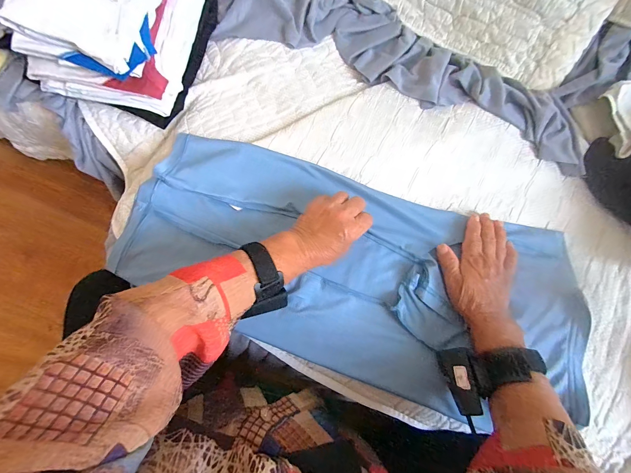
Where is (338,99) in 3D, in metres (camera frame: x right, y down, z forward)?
(0.037, -0.223, 0.464)

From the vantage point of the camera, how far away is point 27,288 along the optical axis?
1.06 m

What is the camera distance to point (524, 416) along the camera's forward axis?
271mm

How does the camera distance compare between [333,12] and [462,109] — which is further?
[333,12]

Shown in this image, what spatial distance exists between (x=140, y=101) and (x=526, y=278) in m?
0.64

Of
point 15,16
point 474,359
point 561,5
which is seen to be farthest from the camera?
point 561,5

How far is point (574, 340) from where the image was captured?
1.223 ft

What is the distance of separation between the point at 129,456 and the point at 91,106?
1.706 ft

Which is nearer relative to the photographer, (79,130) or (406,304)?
(406,304)

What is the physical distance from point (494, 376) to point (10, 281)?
1.48m

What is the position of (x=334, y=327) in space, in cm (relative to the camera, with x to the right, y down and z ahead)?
(2.5, 12.1, 38.0)

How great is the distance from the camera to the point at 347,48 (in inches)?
19.47

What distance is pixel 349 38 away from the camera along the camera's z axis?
50.0 centimetres

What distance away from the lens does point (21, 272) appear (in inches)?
41.22

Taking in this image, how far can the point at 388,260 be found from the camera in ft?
1.33

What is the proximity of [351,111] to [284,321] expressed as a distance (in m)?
0.33

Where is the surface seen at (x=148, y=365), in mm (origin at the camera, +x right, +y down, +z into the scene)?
(-123, 95, 210)

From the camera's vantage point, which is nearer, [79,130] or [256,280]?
[256,280]

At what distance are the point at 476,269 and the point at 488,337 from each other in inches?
3.27

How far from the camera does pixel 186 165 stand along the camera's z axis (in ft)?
1.37

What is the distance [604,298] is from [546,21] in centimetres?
44.5

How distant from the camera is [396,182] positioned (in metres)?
0.44

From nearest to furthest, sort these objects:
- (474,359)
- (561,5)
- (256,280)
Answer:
(256,280)
(474,359)
(561,5)
